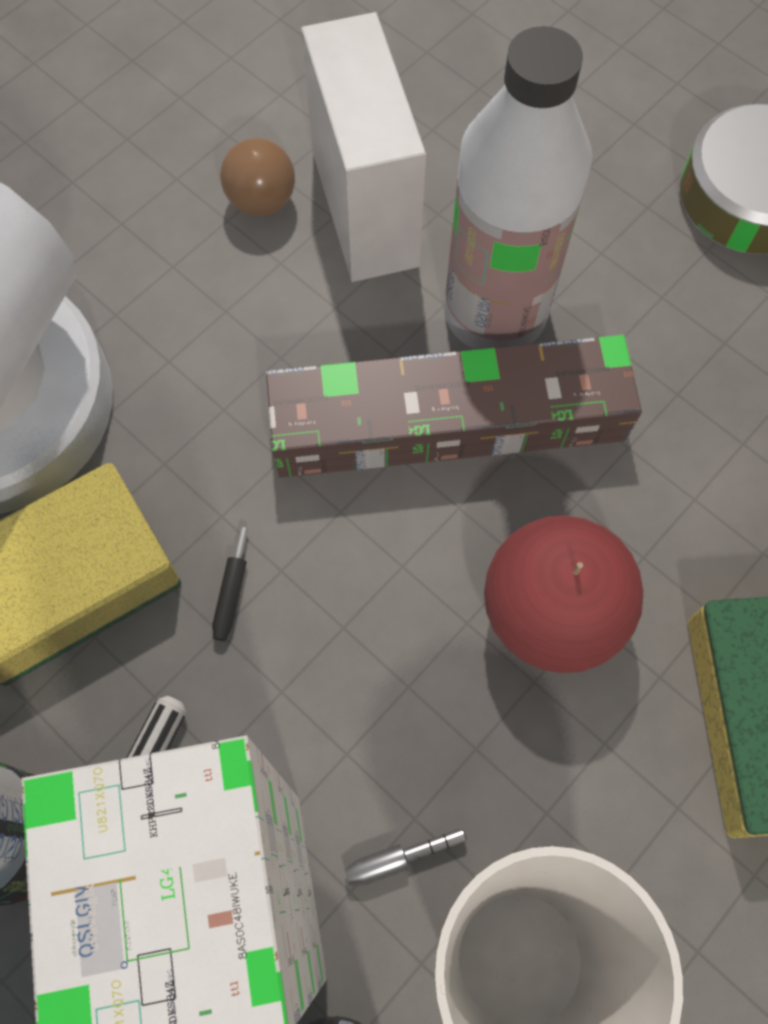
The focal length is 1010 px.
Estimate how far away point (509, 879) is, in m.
0.405
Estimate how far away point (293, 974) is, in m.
0.304
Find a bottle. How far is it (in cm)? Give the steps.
Position in the image: (518, 195)
Opposite edges: (457, 181), (582, 195)
Size in the image = sqrt((582 - 457)**2 + (195 - 181)**2) = 126 px
Physical size ~ 5.7 cm
Distance = focal length * physical size / size in the image = 1010 * 5.7 / 126 = 45.7 cm
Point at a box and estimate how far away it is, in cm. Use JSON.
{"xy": [171, 891], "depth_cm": 27.6}
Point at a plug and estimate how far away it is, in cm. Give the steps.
Position in the image: (398, 858)
Opposite edges: (347, 877), (465, 834)
Size in the image = sqrt((465 - 347)**2 + (877 - 834)**2) = 126 px
Physical size ~ 5.7 cm
Distance = focal length * physical size / size in the image = 1010 * 5.7 / 126 = 45.7 cm
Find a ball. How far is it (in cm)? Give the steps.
Position in the image: (257, 177)
Opposite edges: (257, 138), (257, 215)
Size in the image = 215 - 138 = 77 px
Physical size ~ 4.1 cm
Distance = focal length * physical size / size in the image = 1010 * 4.1 / 77 = 53.8 cm
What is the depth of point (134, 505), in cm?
49.4
